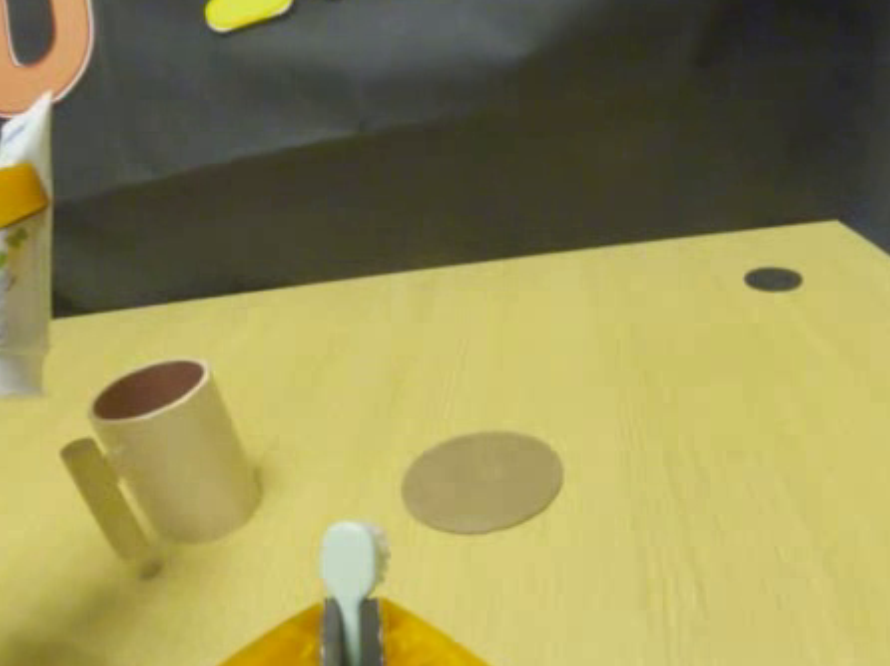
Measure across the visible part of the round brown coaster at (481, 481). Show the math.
Actual span ≈ 9.0 cm
Opposite edges: (404, 498), (563, 466)
Apparent span = √((563 − 404)² + (498 − 466)²) = 162 px
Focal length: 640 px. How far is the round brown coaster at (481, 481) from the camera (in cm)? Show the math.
Distance from the camera = focal length × actual span ÷ apparent span = 640 × 9.0 ÷ 162 = 35.6 cm
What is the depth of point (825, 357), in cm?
36.2
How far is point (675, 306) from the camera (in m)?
0.490
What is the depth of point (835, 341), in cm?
37.5
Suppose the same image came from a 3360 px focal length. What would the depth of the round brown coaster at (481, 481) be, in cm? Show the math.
Distance from the camera = focal length × actual span ÷ apparent span = 3360 × 9.0 ÷ 162 = 186.7 cm
